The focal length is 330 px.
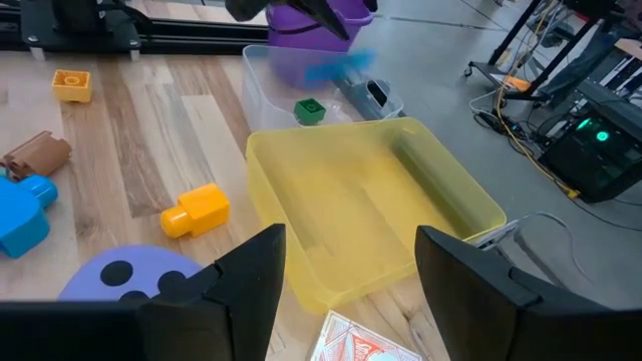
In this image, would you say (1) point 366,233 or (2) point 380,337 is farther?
(1) point 366,233

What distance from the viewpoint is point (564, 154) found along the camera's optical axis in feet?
7.691

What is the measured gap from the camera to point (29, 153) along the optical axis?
28.3 cm

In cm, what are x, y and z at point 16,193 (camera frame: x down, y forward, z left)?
(0.9, 25.6, 24.1)

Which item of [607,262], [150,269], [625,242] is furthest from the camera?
[625,242]

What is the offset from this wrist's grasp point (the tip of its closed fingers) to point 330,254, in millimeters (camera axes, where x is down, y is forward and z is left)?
(59, 237, 1)

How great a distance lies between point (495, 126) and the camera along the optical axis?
8.641ft

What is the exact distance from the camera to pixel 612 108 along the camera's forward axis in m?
2.110

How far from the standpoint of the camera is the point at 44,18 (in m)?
0.418

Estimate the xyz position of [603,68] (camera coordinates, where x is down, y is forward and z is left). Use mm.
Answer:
(-805, 2316, -2012)

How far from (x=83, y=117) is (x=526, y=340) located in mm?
446

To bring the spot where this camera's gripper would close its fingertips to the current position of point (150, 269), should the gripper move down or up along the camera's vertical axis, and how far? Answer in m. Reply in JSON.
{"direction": "down", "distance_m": 0.036}

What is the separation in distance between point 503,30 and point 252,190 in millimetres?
5216

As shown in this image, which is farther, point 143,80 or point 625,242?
point 625,242

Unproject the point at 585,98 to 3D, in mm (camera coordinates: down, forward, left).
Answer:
(-592, 2322, -1890)

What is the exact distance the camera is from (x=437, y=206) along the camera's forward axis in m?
0.440

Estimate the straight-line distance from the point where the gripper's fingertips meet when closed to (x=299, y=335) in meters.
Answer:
0.209

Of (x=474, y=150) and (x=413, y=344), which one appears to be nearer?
(x=413, y=344)

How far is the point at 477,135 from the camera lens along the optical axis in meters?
2.458

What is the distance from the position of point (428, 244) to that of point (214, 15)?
2.114 feet

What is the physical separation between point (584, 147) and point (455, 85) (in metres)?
1.122

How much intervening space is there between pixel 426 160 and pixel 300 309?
269 millimetres

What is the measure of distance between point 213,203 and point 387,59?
2894 mm

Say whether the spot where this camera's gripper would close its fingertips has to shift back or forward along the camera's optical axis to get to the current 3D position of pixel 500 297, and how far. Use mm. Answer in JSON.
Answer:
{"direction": "back", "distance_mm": 45}

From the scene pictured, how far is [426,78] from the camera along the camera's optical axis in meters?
2.870

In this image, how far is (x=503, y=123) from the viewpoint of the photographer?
8.637 ft

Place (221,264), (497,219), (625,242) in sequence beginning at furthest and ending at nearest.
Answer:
(625,242)
(497,219)
(221,264)
